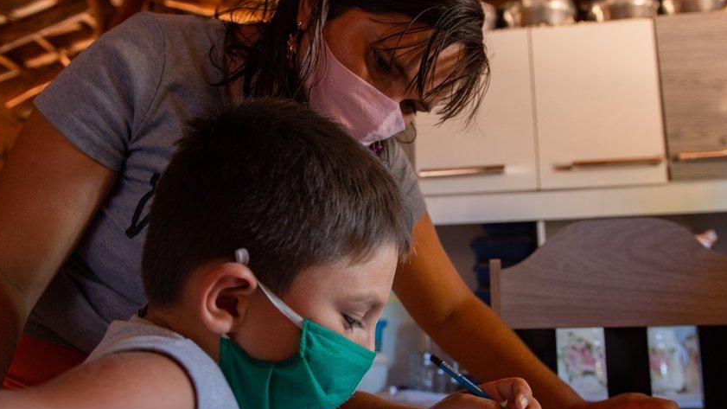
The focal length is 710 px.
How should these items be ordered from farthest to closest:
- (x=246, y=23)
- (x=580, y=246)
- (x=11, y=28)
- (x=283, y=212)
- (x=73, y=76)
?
(x=11, y=28), (x=580, y=246), (x=246, y=23), (x=73, y=76), (x=283, y=212)

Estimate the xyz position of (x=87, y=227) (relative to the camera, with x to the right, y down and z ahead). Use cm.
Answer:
(-35, 3, 90)

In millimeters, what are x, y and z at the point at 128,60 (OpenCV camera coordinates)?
(-295, -180, 890)

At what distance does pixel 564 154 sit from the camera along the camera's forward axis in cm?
267

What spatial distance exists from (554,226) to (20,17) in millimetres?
4482

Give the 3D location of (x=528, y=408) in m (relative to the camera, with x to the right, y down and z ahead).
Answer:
(0.18, 0.22, 0.77)

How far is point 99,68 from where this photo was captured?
0.88m

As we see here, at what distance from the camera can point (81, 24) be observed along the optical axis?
5.80 metres

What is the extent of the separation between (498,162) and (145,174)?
1.99 metres

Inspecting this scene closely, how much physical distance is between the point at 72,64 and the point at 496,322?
2.48 ft

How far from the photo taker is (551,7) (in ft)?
9.32

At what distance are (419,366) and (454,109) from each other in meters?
1.91

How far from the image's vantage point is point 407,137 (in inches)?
51.2

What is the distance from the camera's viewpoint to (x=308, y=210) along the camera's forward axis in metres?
0.65

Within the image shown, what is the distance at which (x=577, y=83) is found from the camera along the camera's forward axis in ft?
8.94

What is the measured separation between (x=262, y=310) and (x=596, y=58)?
241 centimetres

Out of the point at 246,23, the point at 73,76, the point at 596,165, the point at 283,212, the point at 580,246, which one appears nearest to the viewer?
the point at 283,212

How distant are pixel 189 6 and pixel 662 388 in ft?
12.8

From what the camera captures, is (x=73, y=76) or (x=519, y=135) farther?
(x=519, y=135)

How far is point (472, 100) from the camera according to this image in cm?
109

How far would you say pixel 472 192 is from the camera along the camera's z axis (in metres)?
2.71
